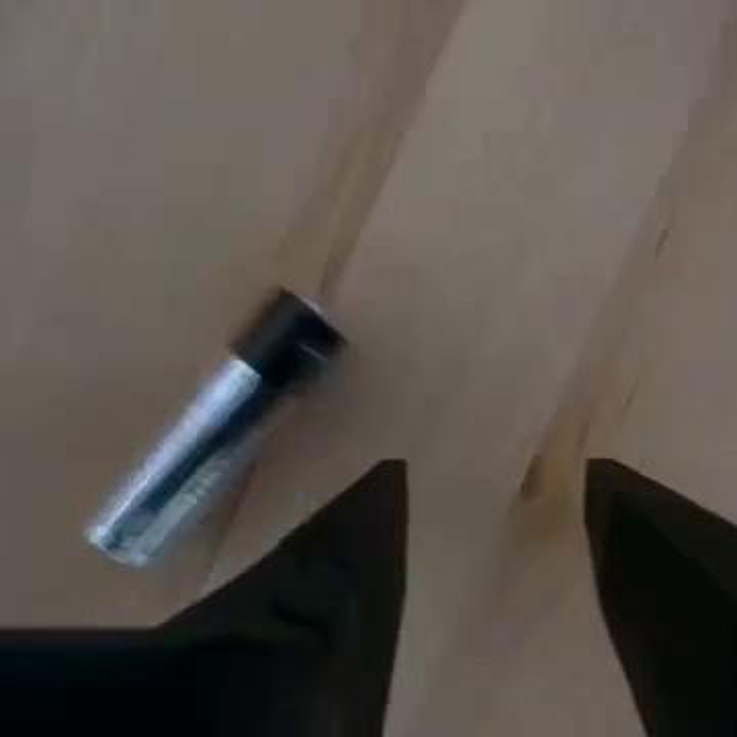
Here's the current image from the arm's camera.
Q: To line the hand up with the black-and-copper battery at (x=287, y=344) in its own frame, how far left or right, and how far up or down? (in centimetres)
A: The gripper should go 3.4 centimetres left and 2.2 centimetres up.
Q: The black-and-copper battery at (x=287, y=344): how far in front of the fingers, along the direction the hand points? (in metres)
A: Still 0.009 metres.
